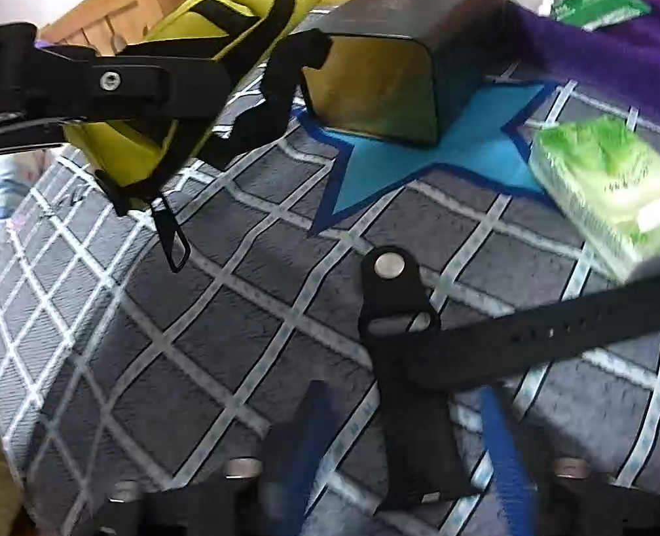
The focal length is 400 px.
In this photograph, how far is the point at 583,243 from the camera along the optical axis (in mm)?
136

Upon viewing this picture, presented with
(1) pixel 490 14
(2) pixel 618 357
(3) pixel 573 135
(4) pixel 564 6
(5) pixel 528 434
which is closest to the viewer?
(5) pixel 528 434

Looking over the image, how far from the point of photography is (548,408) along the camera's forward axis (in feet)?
0.339

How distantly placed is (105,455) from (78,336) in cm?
6.7

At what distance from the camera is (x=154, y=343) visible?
0.154 metres

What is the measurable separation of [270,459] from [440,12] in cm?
19.2

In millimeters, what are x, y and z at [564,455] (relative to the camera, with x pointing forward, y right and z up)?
(94, 67, -55)

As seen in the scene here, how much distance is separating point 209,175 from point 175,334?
9.6 centimetres

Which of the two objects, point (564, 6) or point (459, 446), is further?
point (564, 6)

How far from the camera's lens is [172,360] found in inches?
5.88

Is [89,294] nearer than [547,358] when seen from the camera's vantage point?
No

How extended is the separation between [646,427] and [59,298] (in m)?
0.282

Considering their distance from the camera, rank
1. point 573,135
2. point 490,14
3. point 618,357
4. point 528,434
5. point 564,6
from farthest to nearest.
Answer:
point 564,6, point 490,14, point 573,135, point 618,357, point 528,434

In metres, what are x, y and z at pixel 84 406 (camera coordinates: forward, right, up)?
(0.148, -0.113, -0.058)

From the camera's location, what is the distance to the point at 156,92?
9.9 centimetres

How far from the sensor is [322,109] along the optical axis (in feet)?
0.693

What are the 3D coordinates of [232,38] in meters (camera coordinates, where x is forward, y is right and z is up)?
(0.128, -0.039, 0.083)

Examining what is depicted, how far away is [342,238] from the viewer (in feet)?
0.537

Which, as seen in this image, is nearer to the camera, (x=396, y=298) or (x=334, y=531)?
(x=334, y=531)

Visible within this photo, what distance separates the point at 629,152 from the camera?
13.1 centimetres

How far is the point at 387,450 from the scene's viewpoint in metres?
0.111

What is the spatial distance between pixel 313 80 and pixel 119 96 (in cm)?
12.6

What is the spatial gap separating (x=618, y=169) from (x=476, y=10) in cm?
11.4
